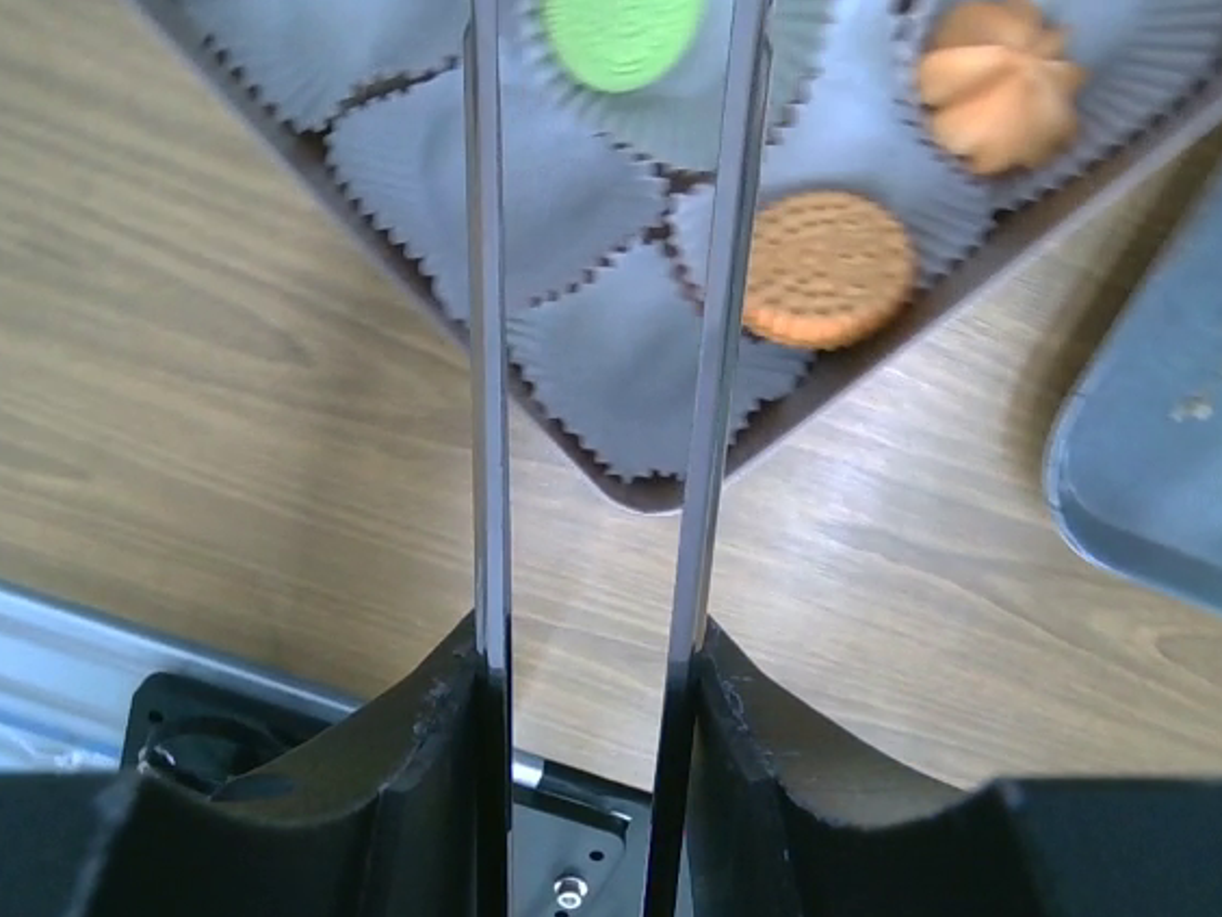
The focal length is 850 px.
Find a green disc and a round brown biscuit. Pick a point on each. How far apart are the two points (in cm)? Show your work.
Green disc: at (625, 37), depth ≈ 20.2 cm
Round brown biscuit: at (826, 267), depth ≈ 21.8 cm
Difference in the image plane ≈ 7.3 cm
Depth difference = 21.8 - 20.2 = 1.6 cm
Straight-line distance = sqrt(difference in the image plane^2 + depth difference^2) = sqrt(7.3^2 + 1.6^2) = 7.5 cm
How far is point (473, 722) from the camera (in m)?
0.11
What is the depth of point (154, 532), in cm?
29.4
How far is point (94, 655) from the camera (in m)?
0.32
